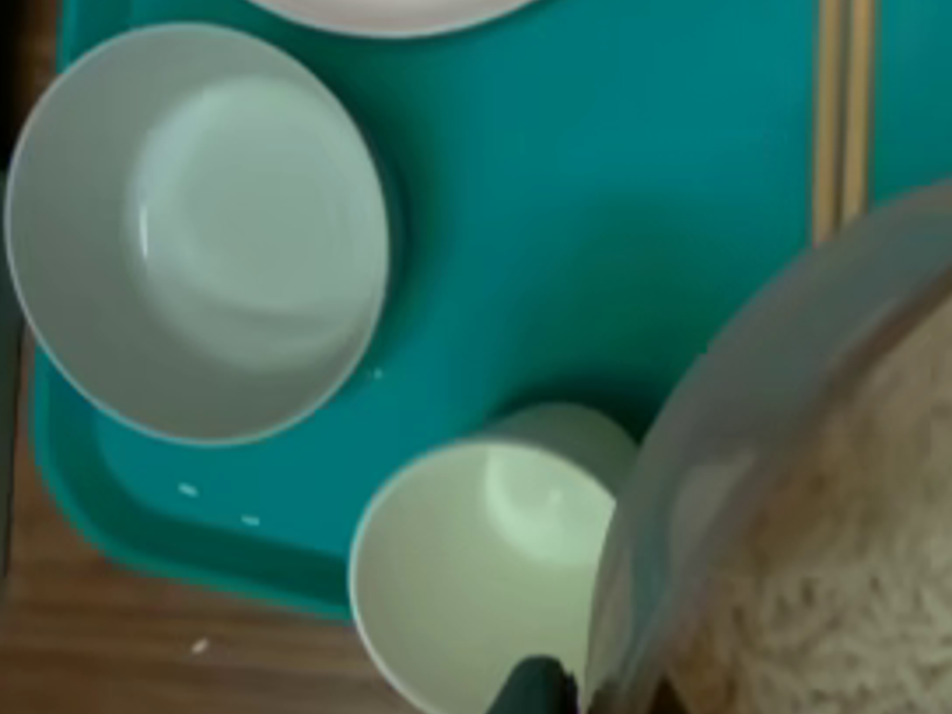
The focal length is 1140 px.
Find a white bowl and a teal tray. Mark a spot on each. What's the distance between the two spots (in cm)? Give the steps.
White bowl: pixel (194, 201), depth ≈ 37.0 cm
Teal tray: pixel (589, 131), depth ≈ 34.6 cm
Offset in the image plane ≈ 13.0 cm
Depth offset = 37.0 - 34.6 = 2.4 cm
Straight-line distance = √(offset in the image plane² + depth offset²) = √(13.0² + 2.4²) = 13.2 cm
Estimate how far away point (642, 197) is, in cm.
34.6
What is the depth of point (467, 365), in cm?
36.4
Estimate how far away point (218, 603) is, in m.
0.398
